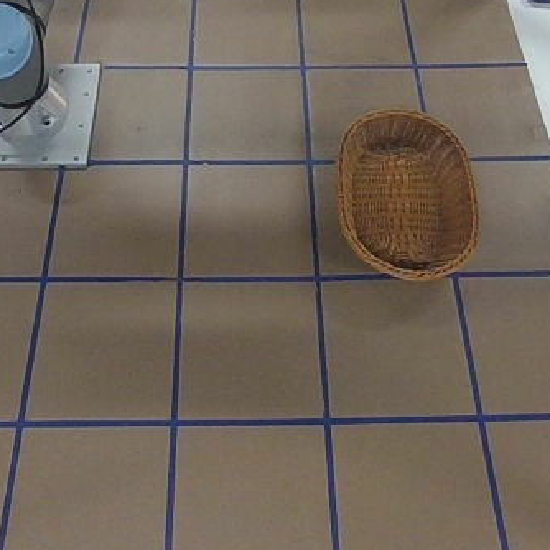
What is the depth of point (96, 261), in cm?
108.3
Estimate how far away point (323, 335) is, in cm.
101.3
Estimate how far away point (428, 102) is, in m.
1.253
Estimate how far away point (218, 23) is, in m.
1.360
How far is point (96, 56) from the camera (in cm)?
131.2
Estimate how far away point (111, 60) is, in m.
1.309
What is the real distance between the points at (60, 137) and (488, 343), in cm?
87.2
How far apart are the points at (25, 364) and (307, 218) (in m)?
0.546
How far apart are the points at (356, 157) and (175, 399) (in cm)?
54.8
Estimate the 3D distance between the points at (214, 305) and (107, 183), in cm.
32.2
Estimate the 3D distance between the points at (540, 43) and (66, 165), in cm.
112.2
